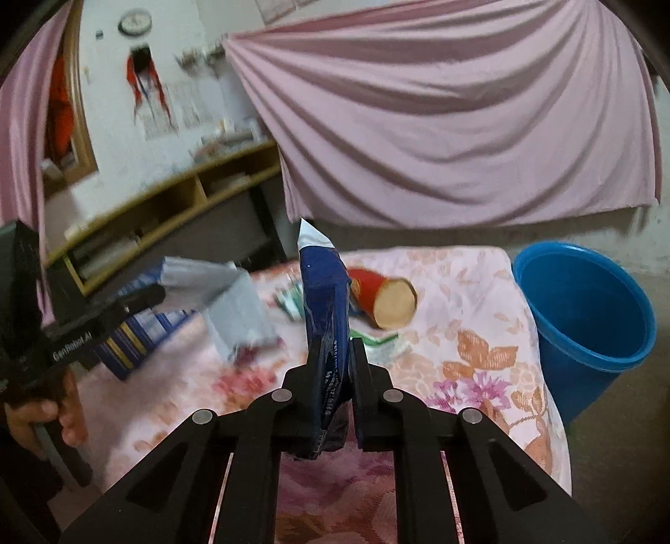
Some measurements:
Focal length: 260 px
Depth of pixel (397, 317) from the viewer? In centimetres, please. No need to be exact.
24 cm
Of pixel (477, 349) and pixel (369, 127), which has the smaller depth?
pixel (477, 349)
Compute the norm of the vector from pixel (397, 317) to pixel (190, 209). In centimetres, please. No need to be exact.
80 cm
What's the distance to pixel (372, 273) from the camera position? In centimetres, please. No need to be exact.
27 cm
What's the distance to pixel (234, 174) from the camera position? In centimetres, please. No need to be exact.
106 cm
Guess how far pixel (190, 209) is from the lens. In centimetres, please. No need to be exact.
76 cm
